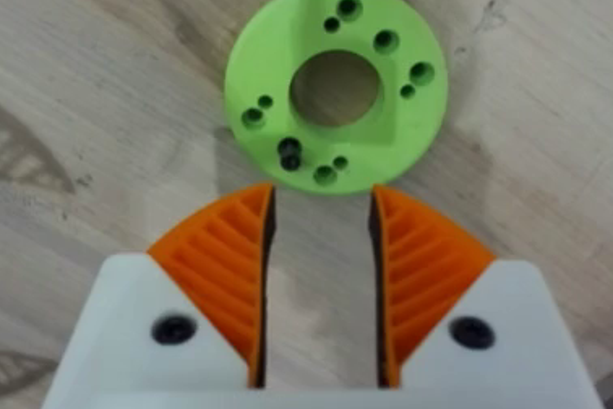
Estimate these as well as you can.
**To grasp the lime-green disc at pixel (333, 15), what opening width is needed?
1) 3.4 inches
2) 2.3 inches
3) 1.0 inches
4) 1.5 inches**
1

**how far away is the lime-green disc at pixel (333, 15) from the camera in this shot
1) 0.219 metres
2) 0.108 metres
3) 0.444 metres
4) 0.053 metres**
1

